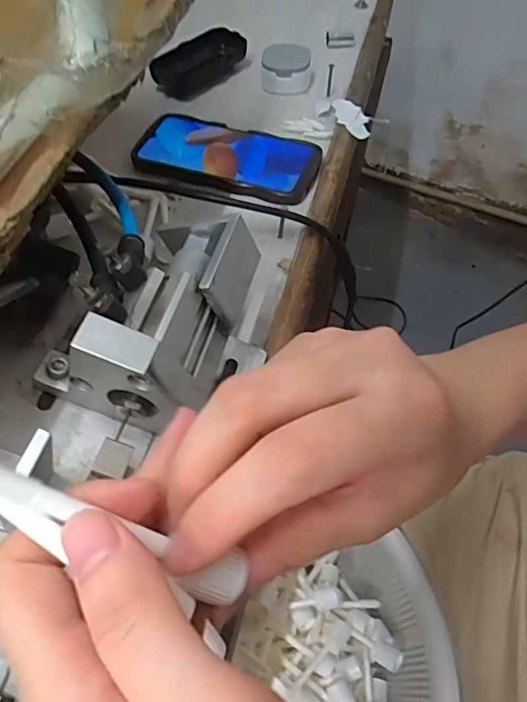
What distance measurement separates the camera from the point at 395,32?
45.14 inches

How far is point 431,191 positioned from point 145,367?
1463 mm

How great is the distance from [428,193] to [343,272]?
3.981 feet

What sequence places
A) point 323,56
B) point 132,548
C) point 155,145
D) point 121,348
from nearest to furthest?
point 132,548 < point 121,348 < point 155,145 < point 323,56

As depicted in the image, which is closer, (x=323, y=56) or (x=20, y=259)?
(x=20, y=259)

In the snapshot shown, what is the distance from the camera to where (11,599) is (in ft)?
0.393

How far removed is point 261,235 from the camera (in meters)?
0.435

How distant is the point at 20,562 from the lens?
126mm

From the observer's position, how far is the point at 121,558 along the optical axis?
11.9 centimetres

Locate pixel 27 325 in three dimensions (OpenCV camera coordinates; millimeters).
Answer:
(-136, -15, 301)

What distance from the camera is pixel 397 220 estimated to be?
1424 mm

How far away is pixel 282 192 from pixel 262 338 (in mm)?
154

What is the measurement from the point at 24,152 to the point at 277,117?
36.6 centimetres

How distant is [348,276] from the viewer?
1.526ft

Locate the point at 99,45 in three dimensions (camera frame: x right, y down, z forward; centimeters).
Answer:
(-8.9, -16.5, 28.1)

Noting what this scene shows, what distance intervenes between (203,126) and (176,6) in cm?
18.2

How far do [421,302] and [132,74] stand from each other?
1260mm

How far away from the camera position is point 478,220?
4.829ft

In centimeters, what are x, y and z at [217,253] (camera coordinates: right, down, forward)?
(-2.5, -5.4, 28.7)

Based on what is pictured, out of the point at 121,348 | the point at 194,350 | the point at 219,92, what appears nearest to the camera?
the point at 121,348

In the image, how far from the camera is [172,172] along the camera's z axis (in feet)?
1.577

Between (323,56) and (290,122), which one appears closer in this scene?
(290,122)

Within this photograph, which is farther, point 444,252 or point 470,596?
point 444,252
